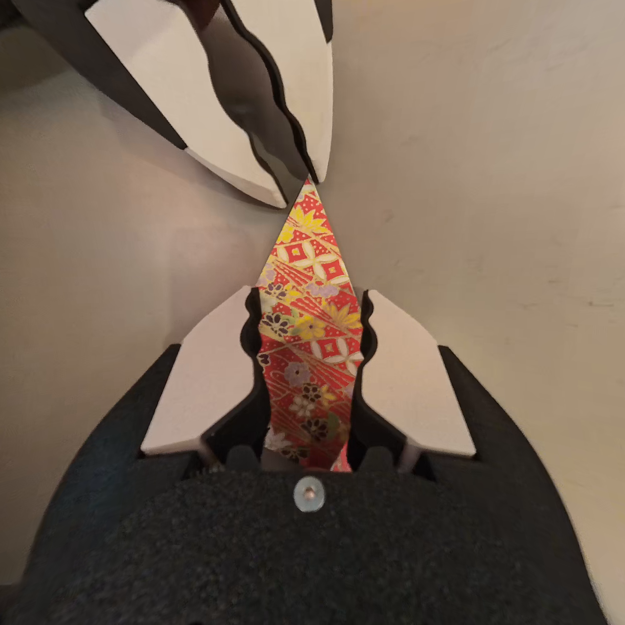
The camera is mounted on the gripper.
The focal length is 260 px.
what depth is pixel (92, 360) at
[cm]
I'd estimate 15.5 cm.
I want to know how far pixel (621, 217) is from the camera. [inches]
I'd estimate 5.7 in.
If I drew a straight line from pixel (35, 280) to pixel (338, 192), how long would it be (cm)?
My estimate is 18.9 cm.
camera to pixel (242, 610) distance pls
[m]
It's about 0.037 m away.
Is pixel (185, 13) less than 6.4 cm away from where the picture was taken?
No
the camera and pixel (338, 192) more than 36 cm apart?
No
